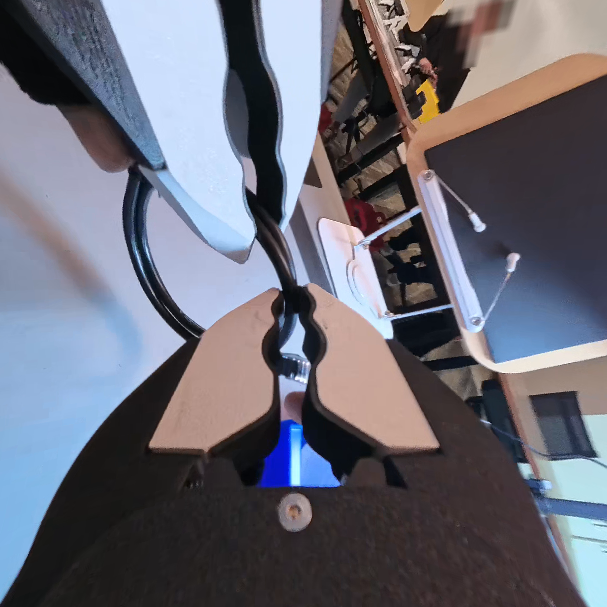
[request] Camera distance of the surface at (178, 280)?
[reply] Close to 24 centimeters.
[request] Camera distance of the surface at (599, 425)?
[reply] Close to 362 centimeters.
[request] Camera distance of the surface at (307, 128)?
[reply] Close to 11 centimeters.
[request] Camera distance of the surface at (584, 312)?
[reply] Close to 35 centimeters.
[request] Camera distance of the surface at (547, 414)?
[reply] Close to 201 centimeters.
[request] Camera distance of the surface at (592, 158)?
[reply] Close to 35 centimeters.
